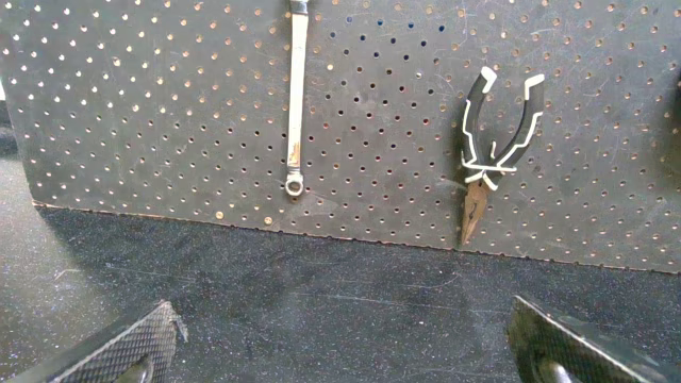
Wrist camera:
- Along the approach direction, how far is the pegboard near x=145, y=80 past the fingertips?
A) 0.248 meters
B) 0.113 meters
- A
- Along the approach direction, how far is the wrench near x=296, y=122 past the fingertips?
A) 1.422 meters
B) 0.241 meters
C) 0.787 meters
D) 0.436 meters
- B
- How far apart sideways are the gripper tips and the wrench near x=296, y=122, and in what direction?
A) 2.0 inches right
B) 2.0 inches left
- B
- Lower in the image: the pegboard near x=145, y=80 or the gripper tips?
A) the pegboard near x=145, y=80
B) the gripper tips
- B
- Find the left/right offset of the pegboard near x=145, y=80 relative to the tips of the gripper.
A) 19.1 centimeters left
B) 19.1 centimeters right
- A
